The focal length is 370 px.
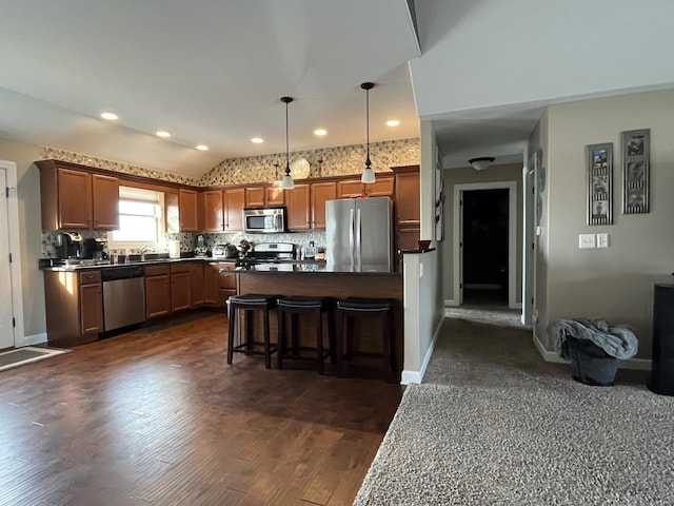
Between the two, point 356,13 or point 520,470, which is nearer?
point 520,470

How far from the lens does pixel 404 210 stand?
5227 millimetres

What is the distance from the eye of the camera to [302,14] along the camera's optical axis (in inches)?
93.9

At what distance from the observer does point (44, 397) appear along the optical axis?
2.90m

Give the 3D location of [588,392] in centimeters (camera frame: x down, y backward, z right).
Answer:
(103, -274, 185)

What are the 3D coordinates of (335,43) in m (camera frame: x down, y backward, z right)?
(-1.54, -2.73, -0.01)

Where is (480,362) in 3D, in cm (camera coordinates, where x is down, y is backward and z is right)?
(102, -347, 134)

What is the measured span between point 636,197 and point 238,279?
148 inches

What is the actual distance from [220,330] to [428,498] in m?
3.93

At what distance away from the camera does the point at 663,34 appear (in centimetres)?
264

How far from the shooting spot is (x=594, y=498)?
1651 millimetres

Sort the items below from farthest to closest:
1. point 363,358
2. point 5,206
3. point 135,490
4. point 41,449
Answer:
point 5,206 → point 363,358 → point 41,449 → point 135,490

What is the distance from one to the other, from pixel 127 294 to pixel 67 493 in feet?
11.5

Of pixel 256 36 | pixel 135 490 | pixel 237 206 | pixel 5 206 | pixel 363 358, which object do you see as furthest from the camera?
pixel 237 206

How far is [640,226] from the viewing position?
10.4 ft

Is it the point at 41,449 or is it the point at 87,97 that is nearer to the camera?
the point at 41,449

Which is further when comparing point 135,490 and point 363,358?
point 363,358

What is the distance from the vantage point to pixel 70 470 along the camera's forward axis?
1974 millimetres

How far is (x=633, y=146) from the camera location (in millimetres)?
3139

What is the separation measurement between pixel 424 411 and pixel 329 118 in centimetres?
346

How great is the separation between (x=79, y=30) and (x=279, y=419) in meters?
2.93

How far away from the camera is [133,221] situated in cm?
579

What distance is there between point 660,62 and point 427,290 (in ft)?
8.31
